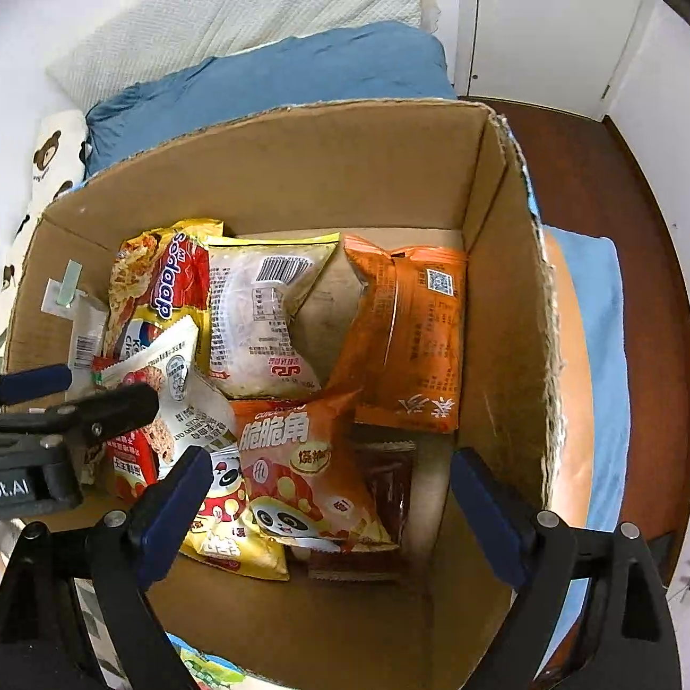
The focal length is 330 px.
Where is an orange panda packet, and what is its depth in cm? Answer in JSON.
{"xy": [310, 497], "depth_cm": 13.2}
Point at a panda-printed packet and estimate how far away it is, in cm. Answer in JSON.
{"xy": [224, 537], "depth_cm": 17.2}
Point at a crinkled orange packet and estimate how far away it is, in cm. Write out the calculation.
Location: (401, 353)
Endpoints: (349, 328), (462, 342)
Apparent size = √((462 − 349)² + (342 − 328)²) = 114 px
Physical size ≈ 6.4 cm
Distance from the camera = focal length × physical size / apparent size = 330 × 6.4 / 114 = 18.5 cm
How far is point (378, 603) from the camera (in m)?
0.15
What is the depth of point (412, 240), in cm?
20.2
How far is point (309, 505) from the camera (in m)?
0.13
